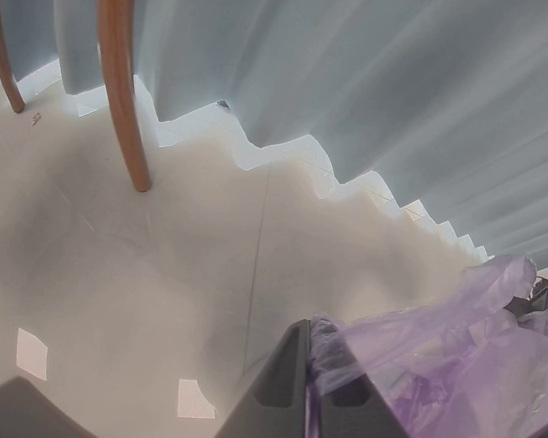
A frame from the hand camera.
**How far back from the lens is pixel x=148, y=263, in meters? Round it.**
0.28 m

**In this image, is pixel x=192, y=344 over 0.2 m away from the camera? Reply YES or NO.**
YES

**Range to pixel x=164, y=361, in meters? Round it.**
0.23 m

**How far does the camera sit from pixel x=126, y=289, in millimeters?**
250 mm

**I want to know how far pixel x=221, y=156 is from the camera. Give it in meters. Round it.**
0.39 m

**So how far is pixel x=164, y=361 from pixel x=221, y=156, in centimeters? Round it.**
34 cm

